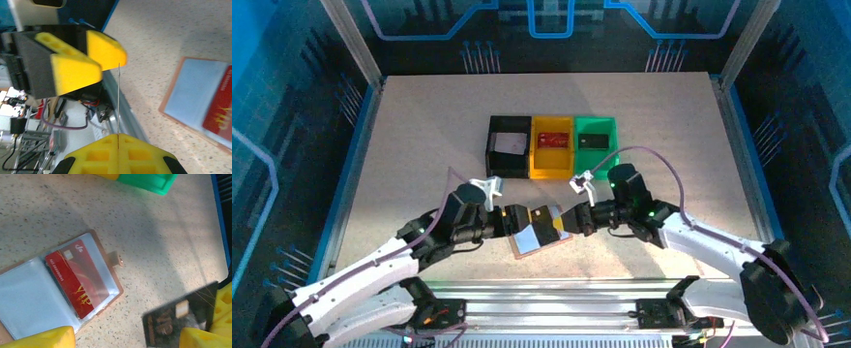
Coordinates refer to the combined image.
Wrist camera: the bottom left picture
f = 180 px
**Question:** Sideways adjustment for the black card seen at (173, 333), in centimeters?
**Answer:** Roughly 2.9 cm right for the black card seen at (173, 333).

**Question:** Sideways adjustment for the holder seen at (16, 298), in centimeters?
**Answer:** Roughly 10.7 cm left for the holder seen at (16, 298).

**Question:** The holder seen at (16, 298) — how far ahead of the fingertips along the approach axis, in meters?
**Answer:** 0.075 m.

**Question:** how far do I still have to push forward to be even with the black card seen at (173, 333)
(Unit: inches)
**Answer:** Looks like 0.6 in.

